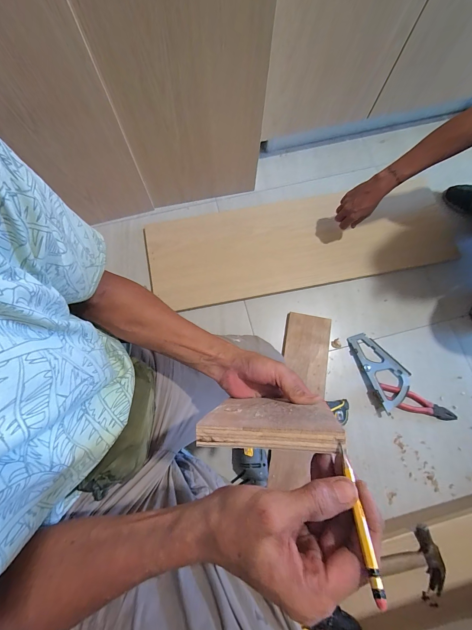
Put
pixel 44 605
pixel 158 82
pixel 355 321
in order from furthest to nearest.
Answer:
pixel 355 321
pixel 158 82
pixel 44 605

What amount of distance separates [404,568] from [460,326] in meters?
0.657

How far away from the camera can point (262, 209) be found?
88.8 centimetres

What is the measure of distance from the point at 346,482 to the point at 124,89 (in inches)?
32.59

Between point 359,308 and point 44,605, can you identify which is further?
point 359,308

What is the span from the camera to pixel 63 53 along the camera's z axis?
1.624 ft

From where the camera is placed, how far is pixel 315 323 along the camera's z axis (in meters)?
0.803

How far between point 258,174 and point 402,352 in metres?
0.756

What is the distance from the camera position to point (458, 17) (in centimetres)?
68.6

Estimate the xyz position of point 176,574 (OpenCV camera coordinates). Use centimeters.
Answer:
(-7.6, 32.8, 32.0)

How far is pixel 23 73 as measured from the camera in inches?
19.40

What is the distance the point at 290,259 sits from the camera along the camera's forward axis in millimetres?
864

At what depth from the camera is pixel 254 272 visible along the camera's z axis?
0.849 m

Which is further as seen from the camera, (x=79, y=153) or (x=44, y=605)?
(x=79, y=153)

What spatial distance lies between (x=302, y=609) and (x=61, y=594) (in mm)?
211

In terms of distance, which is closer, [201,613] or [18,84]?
[201,613]

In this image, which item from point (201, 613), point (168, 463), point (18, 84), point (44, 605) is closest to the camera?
point (44, 605)

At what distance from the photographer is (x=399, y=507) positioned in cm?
69.0

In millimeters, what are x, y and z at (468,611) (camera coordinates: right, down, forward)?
(479, 614, 540)

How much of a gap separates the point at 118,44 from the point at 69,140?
0.217 meters

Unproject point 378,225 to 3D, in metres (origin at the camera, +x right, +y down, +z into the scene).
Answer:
(0.462, -0.288, 0.881)

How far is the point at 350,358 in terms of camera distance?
791 millimetres

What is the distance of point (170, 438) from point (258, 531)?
297 mm
